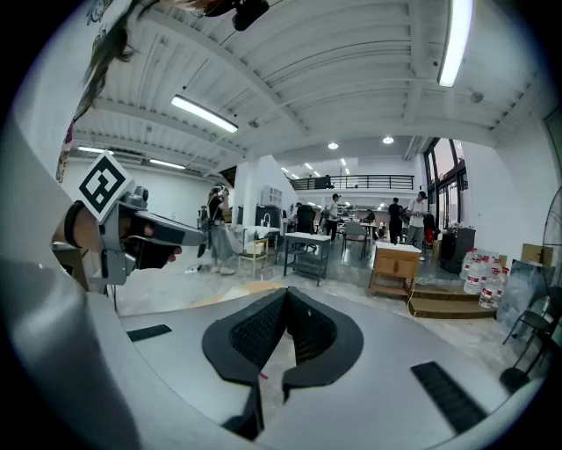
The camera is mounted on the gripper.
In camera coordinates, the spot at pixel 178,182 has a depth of four hundred twenty-eight centimetres.
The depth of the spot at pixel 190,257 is two hundred sixty-two centimetres.
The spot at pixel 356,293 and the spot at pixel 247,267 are two hundred five centimetres apart.
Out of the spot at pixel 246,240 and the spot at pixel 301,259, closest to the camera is the spot at pixel 301,259.
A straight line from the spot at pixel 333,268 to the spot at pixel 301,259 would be sixty-six centimetres long.
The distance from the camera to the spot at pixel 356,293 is one hundred seventy-four centimetres.
